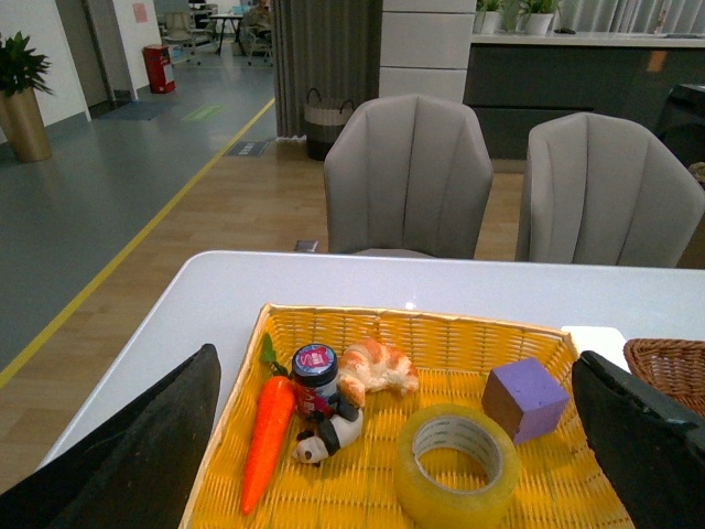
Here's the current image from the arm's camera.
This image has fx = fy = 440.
### In the image, to point at the tape at (441, 501), up or down for the end effector? Answer in JSON.
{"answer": "down"}

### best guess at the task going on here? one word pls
Picking

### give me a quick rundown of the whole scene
A yellow woven basket on a white table holds a toy carrot, a small dark jar, a croissant, a panda figure, a roll of tape and a purple block. Two grey upholstered chairs are on the far side of the table. Behind them is an open indoor area with a counter, potted plants and a yellow line on the floor.

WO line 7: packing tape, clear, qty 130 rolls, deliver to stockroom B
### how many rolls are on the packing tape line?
The line lists 130 rolls.

### how far forward along the approach axis is the tape at (441, 501) relative to the finger tips
[m] Answer in JSON.
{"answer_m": 0.137}

### Does the tape at (441, 501) appear on the right-hand side relative to the gripper? Answer in JSON.
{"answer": true}

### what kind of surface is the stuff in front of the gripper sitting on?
It's sitting on a white table with rounded corners.

